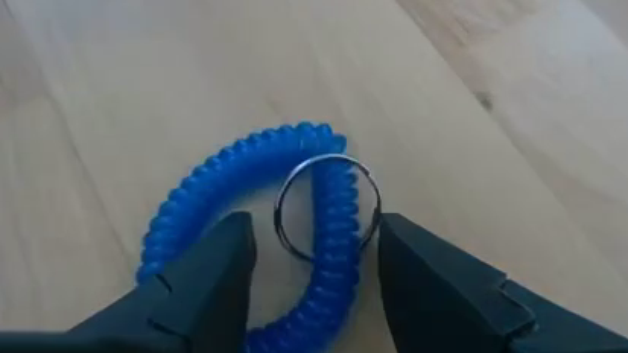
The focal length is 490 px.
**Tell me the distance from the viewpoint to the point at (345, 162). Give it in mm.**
98 millimeters

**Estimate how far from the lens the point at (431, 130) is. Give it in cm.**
10.3 centimeters

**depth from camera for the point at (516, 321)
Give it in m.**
0.066 meters

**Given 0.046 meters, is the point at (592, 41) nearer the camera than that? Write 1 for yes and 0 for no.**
0

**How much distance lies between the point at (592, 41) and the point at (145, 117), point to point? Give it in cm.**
9.9 centimeters

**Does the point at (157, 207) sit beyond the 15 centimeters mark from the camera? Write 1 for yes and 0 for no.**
0

